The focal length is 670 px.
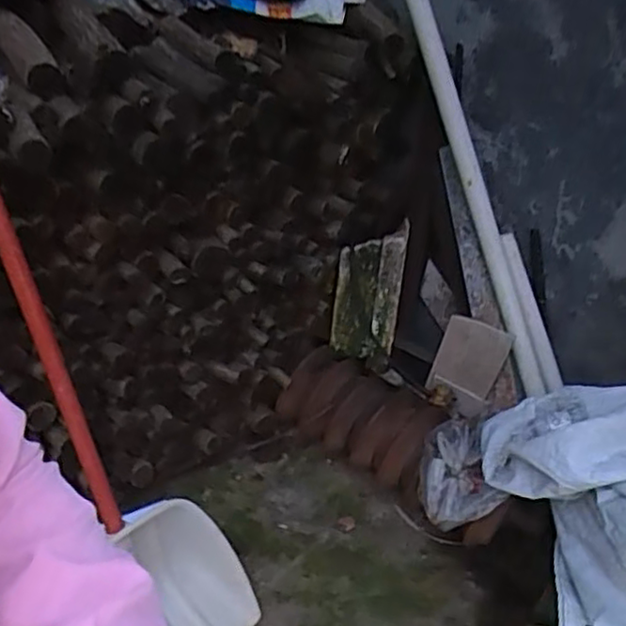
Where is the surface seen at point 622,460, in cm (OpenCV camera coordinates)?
(56.8, 26.9, 118.7)

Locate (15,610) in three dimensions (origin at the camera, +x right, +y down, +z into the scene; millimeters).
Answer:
(-134, 134, 301)

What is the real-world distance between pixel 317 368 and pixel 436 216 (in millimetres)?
548

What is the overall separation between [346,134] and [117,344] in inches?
26.50

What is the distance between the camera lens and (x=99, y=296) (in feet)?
4.452

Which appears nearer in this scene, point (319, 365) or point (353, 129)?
point (353, 129)

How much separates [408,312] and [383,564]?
2.398 ft

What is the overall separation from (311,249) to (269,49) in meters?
0.517

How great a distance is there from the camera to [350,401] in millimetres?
1889

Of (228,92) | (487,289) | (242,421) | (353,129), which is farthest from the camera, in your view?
(242,421)

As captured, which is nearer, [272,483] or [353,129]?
[353,129]

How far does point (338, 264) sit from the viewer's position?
1.872 metres

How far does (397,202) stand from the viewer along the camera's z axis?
1.736 m

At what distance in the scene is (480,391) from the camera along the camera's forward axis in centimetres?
173.8

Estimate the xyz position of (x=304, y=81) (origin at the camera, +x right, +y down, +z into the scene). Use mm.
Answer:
(-16, -455, 1373)

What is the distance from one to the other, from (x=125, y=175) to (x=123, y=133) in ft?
0.277

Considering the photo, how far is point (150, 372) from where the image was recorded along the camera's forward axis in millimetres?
1543

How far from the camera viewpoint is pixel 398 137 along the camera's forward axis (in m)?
1.576

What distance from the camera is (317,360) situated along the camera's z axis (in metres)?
1.916

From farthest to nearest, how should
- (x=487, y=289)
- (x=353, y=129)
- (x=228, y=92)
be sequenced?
(x=487, y=289) → (x=353, y=129) → (x=228, y=92)

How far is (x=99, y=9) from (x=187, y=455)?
3.453ft

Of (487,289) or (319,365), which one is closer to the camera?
(487,289)

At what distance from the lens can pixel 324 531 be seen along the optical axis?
1776 millimetres
